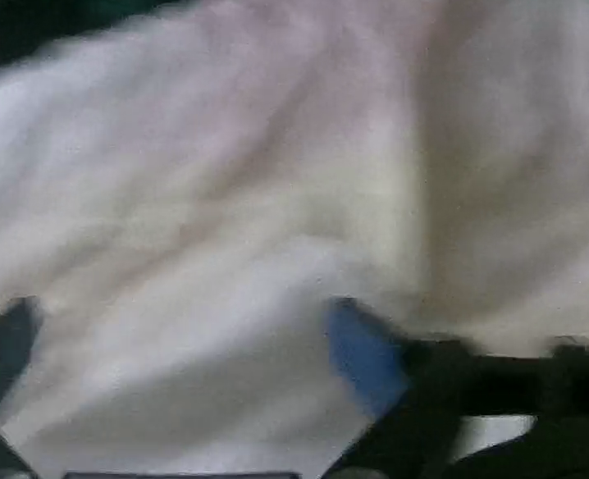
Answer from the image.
The spot at pixel (390, 31) vs the spot at pixel (63, 283): is the first one nearer the camera?
No.
The spot at pixel (82, 87) vs the spot at pixel (82, 22): is the first one nearer the camera?
Yes.
The spot at pixel (562, 121) vs the spot at pixel (142, 134): is the first one nearer the camera?
Yes.
Need depth of the spot at pixel (142, 232) from the camera.
About 0.299 m.
How far is it from the spot at pixel (82, 87) over to the spot at pixel (142, 134)?
About 0.115 m.
